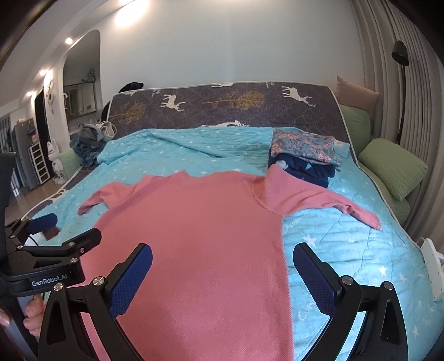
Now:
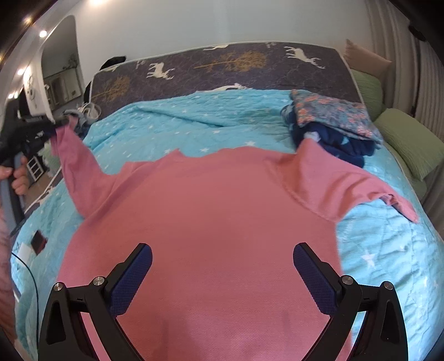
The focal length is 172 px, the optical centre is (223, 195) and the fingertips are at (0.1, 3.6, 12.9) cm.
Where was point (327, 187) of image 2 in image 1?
[284, 197]
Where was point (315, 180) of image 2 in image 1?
[275, 192]
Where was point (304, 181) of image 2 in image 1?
[266, 193]
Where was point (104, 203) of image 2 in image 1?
[119, 206]
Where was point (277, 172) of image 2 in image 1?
[251, 188]
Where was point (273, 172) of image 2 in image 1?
[248, 189]
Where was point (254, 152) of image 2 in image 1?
[237, 175]
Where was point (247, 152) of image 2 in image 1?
[231, 174]
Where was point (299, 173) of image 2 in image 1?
[264, 187]
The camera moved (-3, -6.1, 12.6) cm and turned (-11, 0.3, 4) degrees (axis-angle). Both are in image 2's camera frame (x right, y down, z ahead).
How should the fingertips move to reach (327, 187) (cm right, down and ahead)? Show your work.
In image 1: (284, 197)
Lens distortion: too large to triangulate
Estimated depth ≈ 23.3 cm
Right of the camera ≈ 16.3 cm
Down from the camera ≈ -1.3 cm
Offset = (right, down, depth) - fingertips = (16.3, -1.3, 23.3) - (0.1, 3.6, 12.9) = (16.2, -4.9, 10.4) cm
Between the fingers? no
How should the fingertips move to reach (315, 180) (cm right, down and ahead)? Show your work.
In image 1: (275, 192)
Lens distortion: too large to triangulate
Estimated depth ≈ 23.4 cm
Right of the camera ≈ 14.1 cm
Down from the camera ≈ -2.3 cm
Offset = (right, down, depth) - fingertips = (14.1, -2.3, 23.4) - (0.1, 3.6, 12.9) = (14.0, -5.9, 10.5) cm
Between the fingers? no
